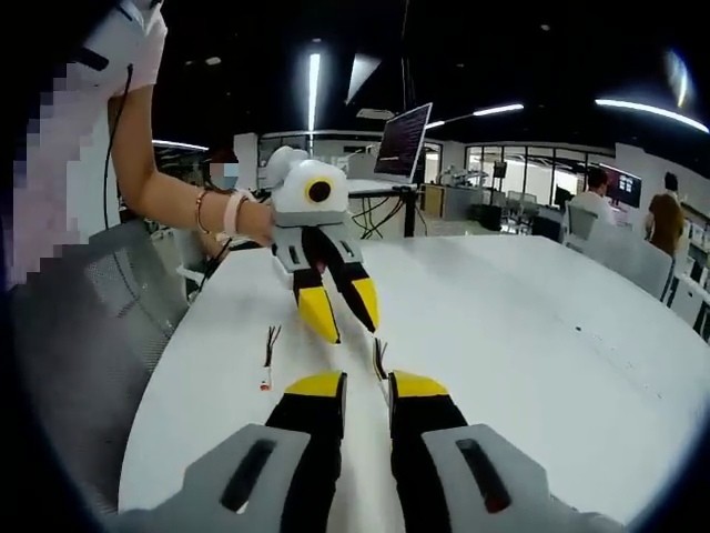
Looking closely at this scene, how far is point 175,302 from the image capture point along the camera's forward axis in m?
0.287

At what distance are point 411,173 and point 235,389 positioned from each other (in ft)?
1.942

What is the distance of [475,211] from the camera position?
468.5cm

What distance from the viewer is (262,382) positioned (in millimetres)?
197

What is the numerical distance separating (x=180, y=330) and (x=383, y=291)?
0.323 m

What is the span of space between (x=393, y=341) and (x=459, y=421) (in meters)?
0.201

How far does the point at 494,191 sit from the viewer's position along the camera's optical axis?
4.650 metres

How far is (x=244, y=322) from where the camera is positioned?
0.942 feet

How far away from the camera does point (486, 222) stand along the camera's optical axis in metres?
4.318

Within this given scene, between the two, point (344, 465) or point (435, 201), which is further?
point (435, 201)

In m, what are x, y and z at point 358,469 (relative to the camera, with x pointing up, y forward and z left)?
(-0.145, 0.124, 0.002)

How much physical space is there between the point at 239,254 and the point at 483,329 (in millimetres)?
555

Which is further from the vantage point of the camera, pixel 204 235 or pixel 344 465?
pixel 204 235

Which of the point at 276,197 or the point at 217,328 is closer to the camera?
the point at 276,197

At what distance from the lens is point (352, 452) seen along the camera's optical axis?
0.138 metres

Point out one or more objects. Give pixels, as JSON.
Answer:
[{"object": "spare cable", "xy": [267, 364]}]

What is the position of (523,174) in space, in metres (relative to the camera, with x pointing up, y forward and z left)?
(2.383, 4.467, -4.047)

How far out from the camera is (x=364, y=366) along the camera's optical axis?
22.7 centimetres
